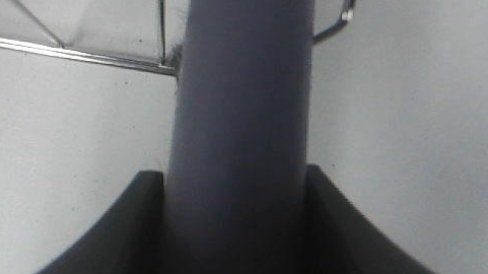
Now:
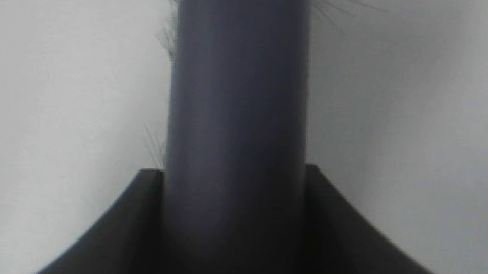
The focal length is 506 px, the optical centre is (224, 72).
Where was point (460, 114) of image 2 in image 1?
out of view
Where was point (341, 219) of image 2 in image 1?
on the gripper
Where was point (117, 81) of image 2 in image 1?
out of view
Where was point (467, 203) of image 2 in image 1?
out of view
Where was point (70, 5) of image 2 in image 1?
out of view
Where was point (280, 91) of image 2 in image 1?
moved
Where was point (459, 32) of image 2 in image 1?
out of view
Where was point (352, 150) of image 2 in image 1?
out of view
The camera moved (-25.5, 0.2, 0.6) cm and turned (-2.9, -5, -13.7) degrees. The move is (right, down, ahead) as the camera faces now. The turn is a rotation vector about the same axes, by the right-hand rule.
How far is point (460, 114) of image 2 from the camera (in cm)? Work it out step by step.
Match in image 1: out of view, so can't triangulate
Depth ≈ 18.2 cm
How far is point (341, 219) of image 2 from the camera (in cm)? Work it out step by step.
Match in image 1: it moves with the camera, so can't triangulate
Depth ≈ 9.2 cm
